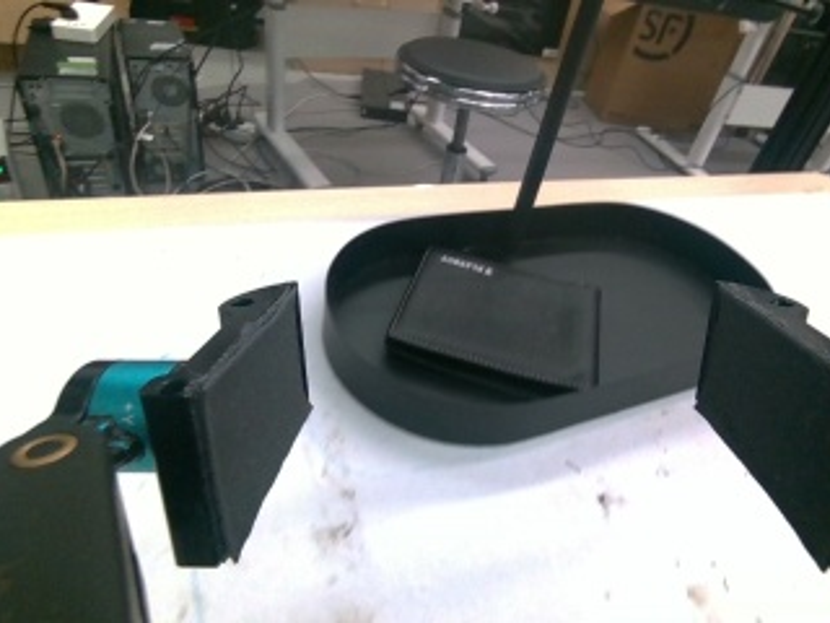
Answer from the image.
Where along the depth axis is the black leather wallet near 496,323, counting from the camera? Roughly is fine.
~12 inches
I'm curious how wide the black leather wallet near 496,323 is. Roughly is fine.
~4 inches
